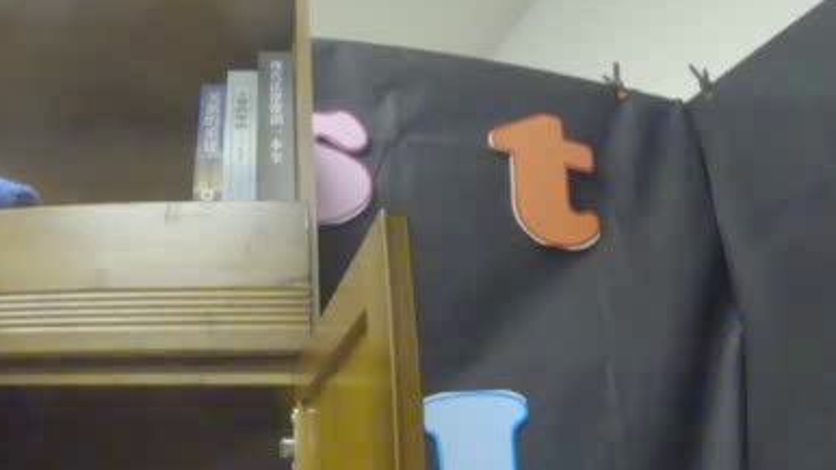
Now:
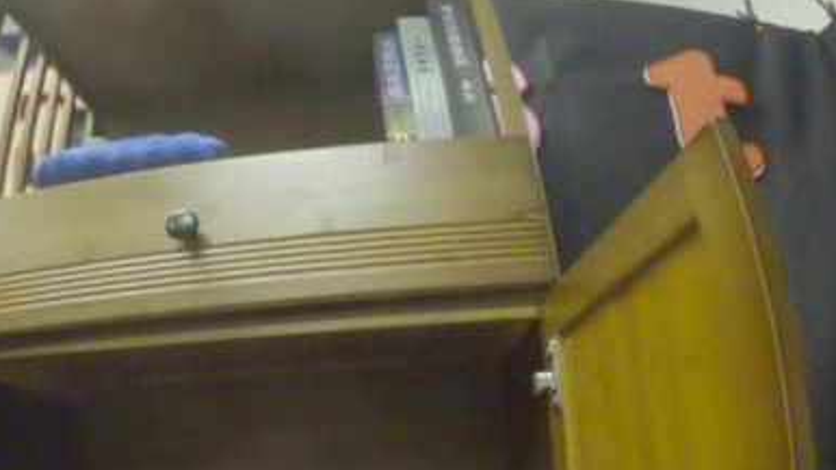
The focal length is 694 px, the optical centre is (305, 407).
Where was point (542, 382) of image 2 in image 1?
[287, 448]
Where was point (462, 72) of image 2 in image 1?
[275, 130]
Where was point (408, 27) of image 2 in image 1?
[237, 80]
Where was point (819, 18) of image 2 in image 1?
[689, 87]
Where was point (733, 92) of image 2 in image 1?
[578, 158]
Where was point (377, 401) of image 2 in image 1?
[170, 447]
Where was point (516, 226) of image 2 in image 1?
[282, 293]
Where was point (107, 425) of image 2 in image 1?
out of view
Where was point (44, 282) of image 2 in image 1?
out of view
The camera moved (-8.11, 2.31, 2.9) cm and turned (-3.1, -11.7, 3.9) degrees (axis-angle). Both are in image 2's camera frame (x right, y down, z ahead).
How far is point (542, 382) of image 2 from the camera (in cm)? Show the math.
Same point in image 1: (287, 448)
Lens distortion: too large to triangulate
Depth by eye ≈ 50.1 cm
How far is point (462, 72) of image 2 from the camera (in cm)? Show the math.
Same point in image 1: (275, 130)
Lens distortion: too large to triangulate
Depth by eye ≈ 65.5 cm
